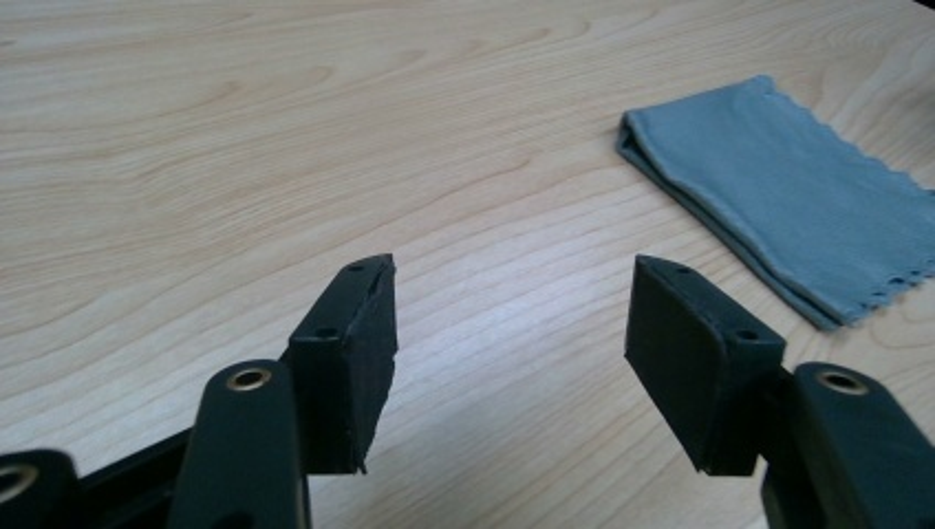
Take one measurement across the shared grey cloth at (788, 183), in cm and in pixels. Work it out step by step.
Real size ~ 12.2 cm
Edges: (691, 97), (905, 287)
Apparent size = sqrt((905 - 691)**2 + (287 - 97)**2) = 286 px
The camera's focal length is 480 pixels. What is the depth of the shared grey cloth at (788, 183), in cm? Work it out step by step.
Depth = focal length * real size / apparent size = 480 * 12.2 / 286 = 20.5 cm
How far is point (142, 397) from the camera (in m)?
0.120
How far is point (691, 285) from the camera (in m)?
0.082
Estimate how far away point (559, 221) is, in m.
0.181
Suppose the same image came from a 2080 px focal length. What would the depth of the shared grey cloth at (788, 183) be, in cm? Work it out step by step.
Depth = focal length * real size / apparent size = 2080 * 12.2 / 286 = 88.7 cm
